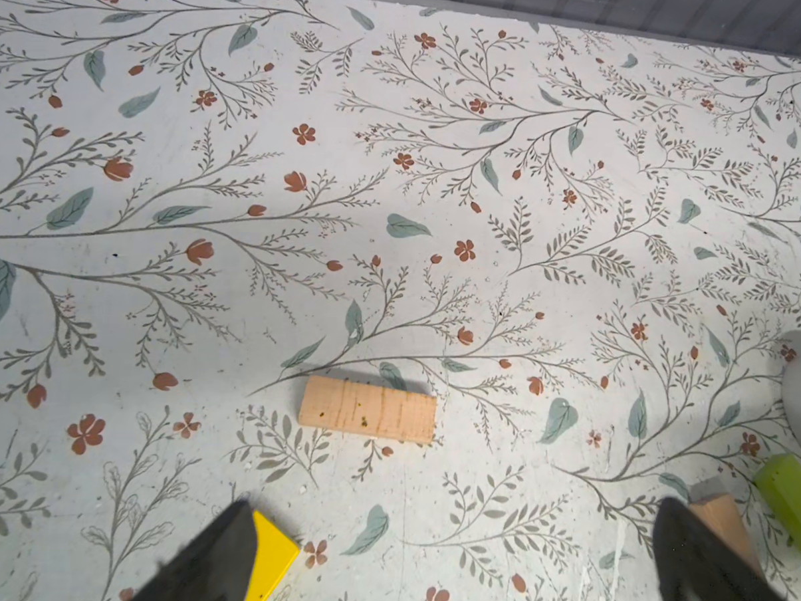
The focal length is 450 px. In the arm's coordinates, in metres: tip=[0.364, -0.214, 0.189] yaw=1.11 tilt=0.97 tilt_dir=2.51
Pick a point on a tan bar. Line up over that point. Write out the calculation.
Tan bar: at (367, 417)
Going straight down, the gripper lands at: (370, 525)
Error right in the picture ≈ -0.007 m
Error up in the picture ≈ 0.050 m
Picture right, in the arm's axes = (cos(yaw), sin(yaw)) = (cos(1.11), sin(1.11)) = (0.445, 0.896)
Picture up, in the arm's axes = (-sin(yaw), cos(yaw)) = (-0.896, 0.445)
Move = error right × picture right + error up × picture up = -0.007 × (0.445, 0.896) + 0.050 × (-0.896, 0.445) = (-0.048, 0.016) m
New position = tip + move = (0.364, -0.214) + (-0.048, 0.016) = (0.316, -0.198) m
Length of the move = √((-0.048)² + 0.016²) = 0.051 m
Already lined up (within 0.02 m)? 0.051 ≥ 0.02, so no
